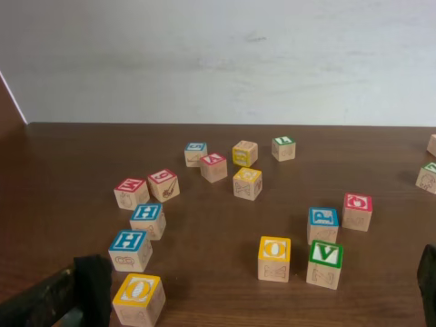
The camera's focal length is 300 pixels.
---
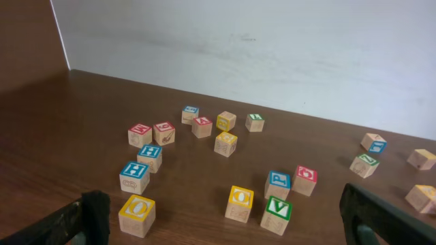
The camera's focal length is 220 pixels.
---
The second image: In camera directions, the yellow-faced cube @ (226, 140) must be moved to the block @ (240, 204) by 0.5 in to the right, 2.8 in down and 4.7 in back.
